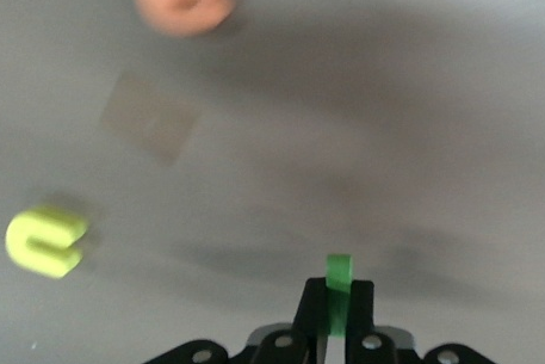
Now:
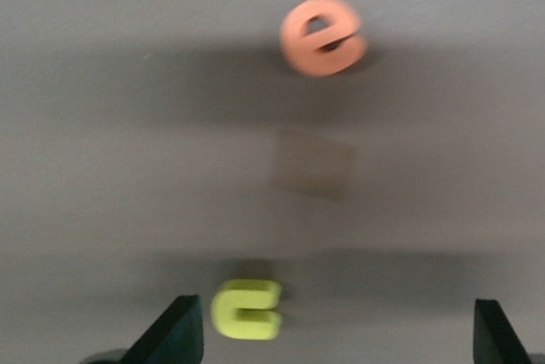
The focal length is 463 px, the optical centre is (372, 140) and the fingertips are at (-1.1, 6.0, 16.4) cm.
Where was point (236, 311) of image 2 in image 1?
[31, 240]
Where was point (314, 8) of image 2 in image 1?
out of view
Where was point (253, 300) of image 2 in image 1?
[53, 234]
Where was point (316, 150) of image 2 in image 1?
[153, 108]
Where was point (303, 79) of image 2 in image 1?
[150, 32]
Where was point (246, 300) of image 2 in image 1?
[45, 232]
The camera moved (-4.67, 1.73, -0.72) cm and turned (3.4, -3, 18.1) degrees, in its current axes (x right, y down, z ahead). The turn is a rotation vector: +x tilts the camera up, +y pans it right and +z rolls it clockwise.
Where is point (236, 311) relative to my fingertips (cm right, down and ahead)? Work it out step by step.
Match in image 1: (31, 240)
Lens distortion: small
With the camera's turn undone = (31, 240) rotated by (-3.4, 3, -18.1) degrees = (111, 361)
Parallax in x = 111 - 236 = -125 px
Pixels from centre = 111 - 372 = -261 px
Depth = (focal length * move right - pixels from centre * move ahead) / parallax = (463 * (-4.67) - (-261) * (-0.72)) / (-125) = (-2162.21 - 187.92) / (-125) = -2350.13 / (-125) = 18.8 cm
Right of the camera = (x - centre x) * depth / focal length = (236 - 372) * 18.8 / 463 = -5.5 cm
Down from the camera = (y - centre y) * depth / focal length = (311 - 140) * 18.8 / 463 = 6.9 cm
Offset = (right, down, depth) - fingertips = (-5.5, 6.9, 18.8) - (-1.1, 6.0, 16.4) = (-4.4, 0.9, 2.4) cm
Between the fingers? no
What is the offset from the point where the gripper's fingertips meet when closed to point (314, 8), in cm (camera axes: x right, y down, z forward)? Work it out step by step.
Match in image 1: out of view, so can't triangulate
Depth ≈ 15.4 cm
Right of the camera = (x - centre x) * depth / focal length = (314 - 372) * 15.4 / 463 = -1.9 cm
Down from the camera = (y - centre y) * depth / focal length = (8 - 140) * 15.4 / 463 = -4.4 cm
Offset = (right, down, depth) - fingertips = (-1.9, -4.4, 15.4) - (-1.1, 6.0, 16.4) = (-0.8, -10.4, -1.0) cm
Between the fingers? no
